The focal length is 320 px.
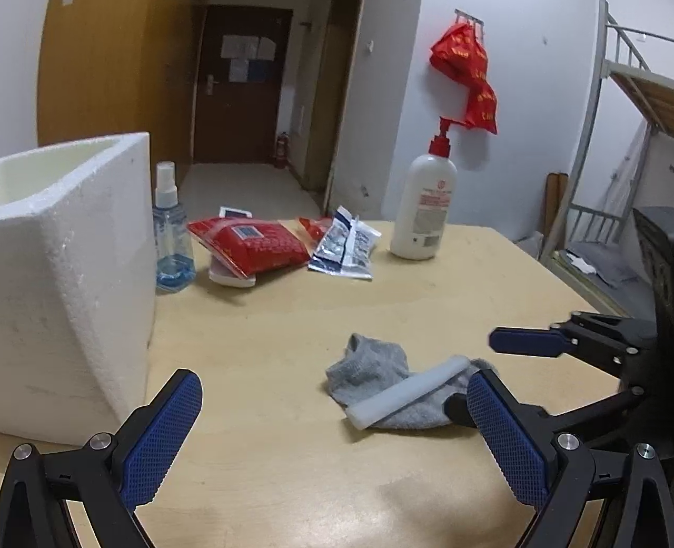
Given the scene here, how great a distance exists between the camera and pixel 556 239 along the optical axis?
1.33 metres

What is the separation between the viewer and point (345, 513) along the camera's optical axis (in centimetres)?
15.2

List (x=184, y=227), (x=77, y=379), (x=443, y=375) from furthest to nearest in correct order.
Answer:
(x=184, y=227) > (x=443, y=375) > (x=77, y=379)

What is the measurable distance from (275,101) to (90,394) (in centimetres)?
406.3

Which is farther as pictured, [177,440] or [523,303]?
[523,303]

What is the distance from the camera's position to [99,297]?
0.13m

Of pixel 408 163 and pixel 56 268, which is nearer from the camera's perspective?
pixel 56 268

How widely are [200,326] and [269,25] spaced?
4.07 metres

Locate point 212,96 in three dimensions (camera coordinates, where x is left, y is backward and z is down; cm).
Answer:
(147.1, -323.2, -211.7)

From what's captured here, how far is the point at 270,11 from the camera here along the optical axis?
284.1cm

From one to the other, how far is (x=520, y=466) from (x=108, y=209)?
0.21m

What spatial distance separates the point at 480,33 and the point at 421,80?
0.51 m

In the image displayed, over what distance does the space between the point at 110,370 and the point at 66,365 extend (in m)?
0.03

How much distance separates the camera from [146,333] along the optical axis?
0.22 metres

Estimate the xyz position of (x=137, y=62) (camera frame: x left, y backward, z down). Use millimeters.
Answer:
(891, -1016, -951)

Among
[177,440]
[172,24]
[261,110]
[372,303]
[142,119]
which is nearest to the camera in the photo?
[177,440]

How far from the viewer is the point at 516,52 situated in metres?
1.38

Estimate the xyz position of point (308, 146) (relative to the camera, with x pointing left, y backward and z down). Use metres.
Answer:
(0.270, -2.910, -1.214)

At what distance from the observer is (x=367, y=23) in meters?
1.67

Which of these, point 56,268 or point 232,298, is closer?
point 56,268

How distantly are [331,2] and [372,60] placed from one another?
1.32m

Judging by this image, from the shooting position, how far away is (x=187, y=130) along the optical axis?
290.1 cm

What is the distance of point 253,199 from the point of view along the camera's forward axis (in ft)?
8.96
